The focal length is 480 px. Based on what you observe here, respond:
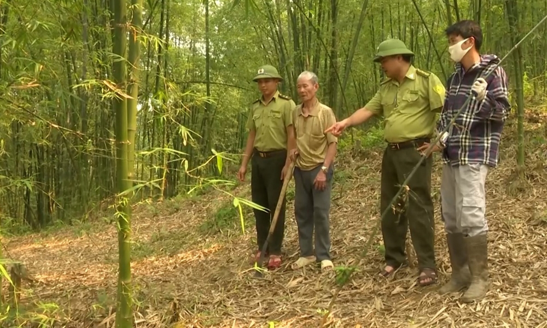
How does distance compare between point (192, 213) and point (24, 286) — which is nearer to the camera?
point (24, 286)

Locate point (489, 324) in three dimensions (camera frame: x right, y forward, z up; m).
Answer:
(1.04, 2.32, -0.77)

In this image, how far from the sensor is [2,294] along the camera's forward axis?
111 inches

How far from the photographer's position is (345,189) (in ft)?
17.7

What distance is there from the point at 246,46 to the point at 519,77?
260 inches

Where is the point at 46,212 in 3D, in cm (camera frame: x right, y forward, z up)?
(-551, 1167, -119)

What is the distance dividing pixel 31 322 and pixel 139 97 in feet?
4.58

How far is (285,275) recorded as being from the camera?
3.44 metres

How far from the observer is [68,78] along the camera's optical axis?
196 inches

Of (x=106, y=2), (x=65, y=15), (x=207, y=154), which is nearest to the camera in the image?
(x=65, y=15)

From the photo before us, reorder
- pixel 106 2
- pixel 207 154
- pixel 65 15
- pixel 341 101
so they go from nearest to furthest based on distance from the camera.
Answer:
1. pixel 65 15
2. pixel 106 2
3. pixel 341 101
4. pixel 207 154

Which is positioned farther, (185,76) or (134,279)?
(185,76)

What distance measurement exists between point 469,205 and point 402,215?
677 millimetres

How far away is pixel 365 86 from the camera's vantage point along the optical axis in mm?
10688

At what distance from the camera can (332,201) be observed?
17.0 ft

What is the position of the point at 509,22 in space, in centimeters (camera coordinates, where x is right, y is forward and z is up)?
(195, 398, 117)

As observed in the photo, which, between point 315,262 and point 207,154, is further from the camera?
point 207,154

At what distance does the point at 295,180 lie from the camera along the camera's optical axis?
354cm

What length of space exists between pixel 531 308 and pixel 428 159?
978 millimetres

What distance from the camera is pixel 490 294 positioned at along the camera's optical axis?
257cm

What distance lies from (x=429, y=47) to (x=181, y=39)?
5612 mm

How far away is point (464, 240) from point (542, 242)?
873mm

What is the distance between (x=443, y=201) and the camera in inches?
107
